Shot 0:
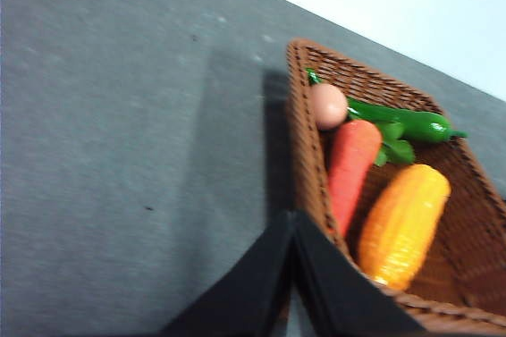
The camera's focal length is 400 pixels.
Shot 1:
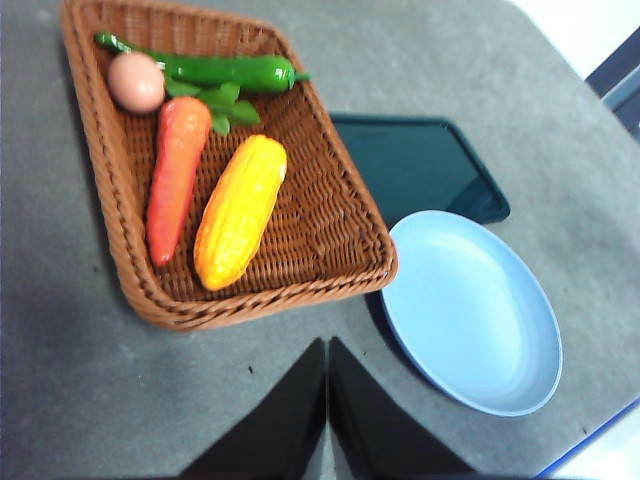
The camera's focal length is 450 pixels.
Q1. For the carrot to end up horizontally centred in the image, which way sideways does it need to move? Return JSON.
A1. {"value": "right"}

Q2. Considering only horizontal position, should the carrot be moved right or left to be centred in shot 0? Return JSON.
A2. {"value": "left"}

